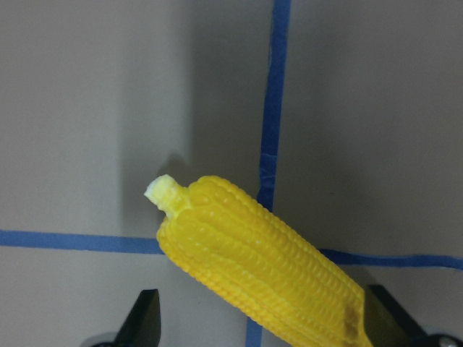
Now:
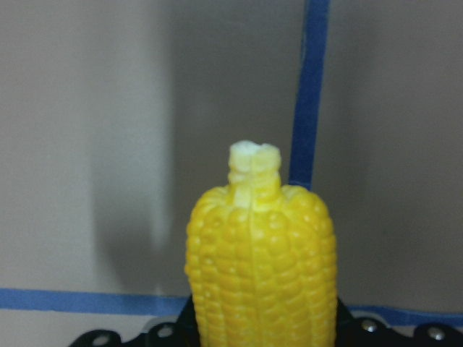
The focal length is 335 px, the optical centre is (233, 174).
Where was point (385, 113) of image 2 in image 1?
[330, 104]
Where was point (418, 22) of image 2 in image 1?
[352, 38]
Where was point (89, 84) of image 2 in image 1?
[116, 83]
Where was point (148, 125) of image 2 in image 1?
[158, 112]
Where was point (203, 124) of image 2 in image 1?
[198, 112]
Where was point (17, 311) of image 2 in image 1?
[60, 251]
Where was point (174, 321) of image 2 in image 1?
on the gripper
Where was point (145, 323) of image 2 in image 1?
[155, 260]
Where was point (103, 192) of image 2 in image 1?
[126, 161]
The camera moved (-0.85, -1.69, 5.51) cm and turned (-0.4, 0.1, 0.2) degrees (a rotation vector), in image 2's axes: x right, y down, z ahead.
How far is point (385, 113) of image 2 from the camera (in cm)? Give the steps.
Same point in image 1: (330, 104)
Lens distortion: small
Without the rotation = (330, 104) rotated by (0.4, -0.1, -0.2) degrees = (329, 101)
Disparity in x = 329 − 385 = -56 px
Pixels from centre = 329 − 233 = 96 px
Depth = (focal length × move right − pixels from centre × move ahead) ÷ disparity = (335 × (-0.85) − 96 × 5.51) ÷ (-56) = (-284.75 − 528.96) ÷ (-56) = -813.71 ÷ (-56) = 14.5 cm
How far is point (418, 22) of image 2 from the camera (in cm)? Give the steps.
Same point in image 1: (352, 38)
Lens distortion: small
Without the rotation = (352, 38) rotated by (0.4, -0.1, -0.2) degrees = (351, 35)
Disparity in x = 351 − 418 = -67 px
Pixels from centre = 351 − 233 = 118 px
Depth = (focal length × move right − pixels from centre × move ahead) ÷ disparity = (335 × (-0.85) − 118 × 5.51) ÷ (-67) = (-284.75 − 650.18) ÷ (-67) = -934.93 ÷ (-67) = 14.0 cm
